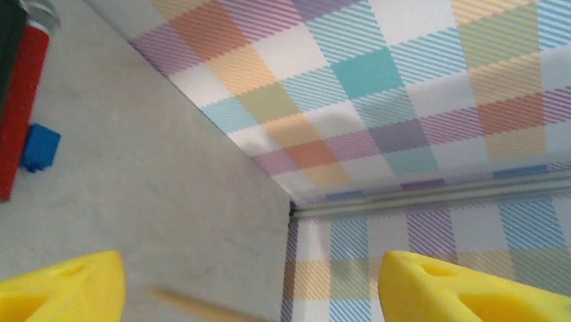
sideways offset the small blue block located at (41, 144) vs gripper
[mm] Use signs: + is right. -219
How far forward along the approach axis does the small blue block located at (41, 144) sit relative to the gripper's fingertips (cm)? 28.8
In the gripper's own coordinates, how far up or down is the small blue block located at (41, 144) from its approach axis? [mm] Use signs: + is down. 123
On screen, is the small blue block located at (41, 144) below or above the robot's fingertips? above
